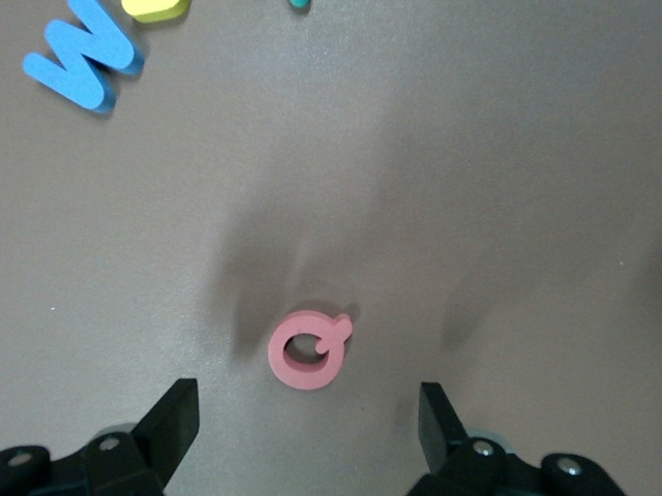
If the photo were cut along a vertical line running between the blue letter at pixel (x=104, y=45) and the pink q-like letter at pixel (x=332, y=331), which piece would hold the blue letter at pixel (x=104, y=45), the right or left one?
Left.
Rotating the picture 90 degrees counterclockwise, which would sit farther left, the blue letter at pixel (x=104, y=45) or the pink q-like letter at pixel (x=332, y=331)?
The blue letter.
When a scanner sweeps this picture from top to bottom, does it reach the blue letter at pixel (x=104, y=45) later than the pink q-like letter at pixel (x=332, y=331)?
No.
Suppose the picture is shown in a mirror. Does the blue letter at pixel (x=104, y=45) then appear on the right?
Yes.
